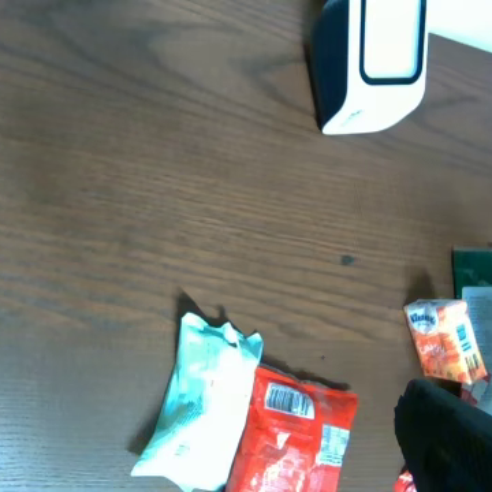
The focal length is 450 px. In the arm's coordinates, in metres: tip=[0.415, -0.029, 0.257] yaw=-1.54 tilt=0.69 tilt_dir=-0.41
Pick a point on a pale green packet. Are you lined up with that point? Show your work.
Pale green packet: at (189, 451)
Spot straight below the gripper: (67, 340)
Gap right in the image ≈ 0.091 m
Gap up in the image ≈ -0.083 m
Image right, in the arm's axes = (cos(yaw), sin(yaw)) = (cos(-1.54), sin(-1.54)) = (0.031, -1.000)
Image up, in the arm's axes = (-sin(yaw), cos(yaw)) = (1.000, 0.031)
Move = gap right * image right + gap up * image up = 0.091 * (0.031, -1.000) + (-0.083) * (1.000, 0.031) = (-0.080, -0.094) m
New position = tip + move = (0.415, -0.029) + (-0.080, -0.094) = (0.335, -0.123) m
Distance to move = sqrt((-0.080)^2 + (-0.094)^2) = 0.123 m
Lined up (within 0.02 m)? 0.123 >= 0.02, so no
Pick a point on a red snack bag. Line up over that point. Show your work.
Red snack bag: at (302, 412)
Spot straight below the gripper: (67, 340)
Gap right in the image ≈ 0.188 m
Gap up in the image ≈ -0.059 m
Image right, in the arm's axes = (cos(yaw), sin(yaw)) = (cos(-1.54), sin(-1.54)) = (0.031, -1.000)
Image up, in the arm's axes = (-sin(yaw), cos(yaw)) = (1.000, 0.031)
Move = gap right * image right + gap up * image up = 0.188 * (0.031, -1.000) + (-0.059) * (1.000, 0.031) = (-0.053, -0.190) m
New position = tip + move = (0.415, -0.029) + (-0.053, -0.190) = (0.362, -0.219) m
Distance to move = sqrt((-0.053)^2 + (-0.190)^2) = 0.197 m
Lined up before moving (within 0.02 m)? 0.197 >= 0.02, so no
